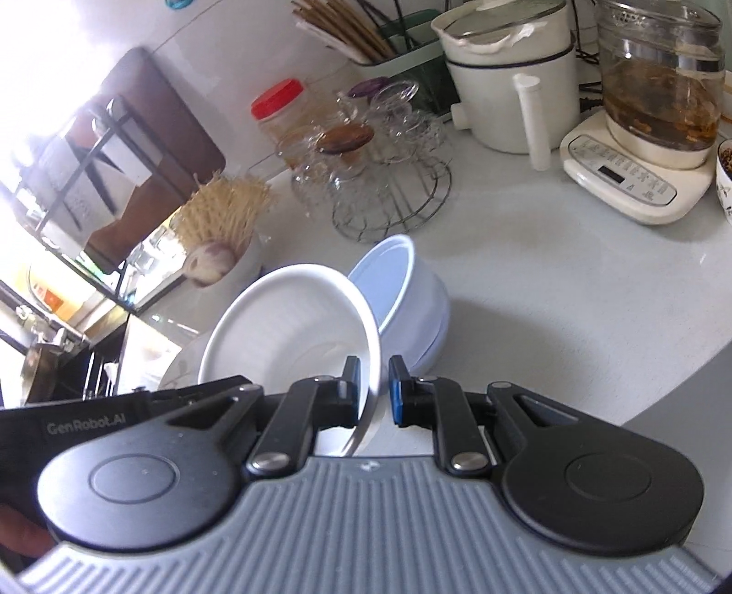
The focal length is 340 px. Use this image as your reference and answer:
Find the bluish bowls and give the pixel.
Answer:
[408,292]

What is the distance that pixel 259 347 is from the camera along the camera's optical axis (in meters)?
0.178

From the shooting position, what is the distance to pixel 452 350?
0.289m

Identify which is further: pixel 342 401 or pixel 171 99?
pixel 171 99

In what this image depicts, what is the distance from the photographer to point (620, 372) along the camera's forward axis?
21.1cm

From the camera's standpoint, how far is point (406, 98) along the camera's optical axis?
33.2 centimetres

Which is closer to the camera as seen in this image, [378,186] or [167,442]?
[167,442]

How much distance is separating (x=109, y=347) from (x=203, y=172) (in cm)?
53.9

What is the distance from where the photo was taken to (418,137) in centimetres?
35.7

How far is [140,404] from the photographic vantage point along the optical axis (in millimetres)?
107

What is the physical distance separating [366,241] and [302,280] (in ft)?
0.835

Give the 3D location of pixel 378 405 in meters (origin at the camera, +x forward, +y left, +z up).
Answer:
(0.121, -0.003, -0.046)

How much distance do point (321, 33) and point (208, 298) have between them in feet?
1.409

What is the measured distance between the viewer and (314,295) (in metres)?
0.164

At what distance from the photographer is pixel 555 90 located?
11.59 inches

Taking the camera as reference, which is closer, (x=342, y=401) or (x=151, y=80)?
(x=342, y=401)

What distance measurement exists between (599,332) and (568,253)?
88 millimetres

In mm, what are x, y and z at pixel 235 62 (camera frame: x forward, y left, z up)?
(440, 224, 363)
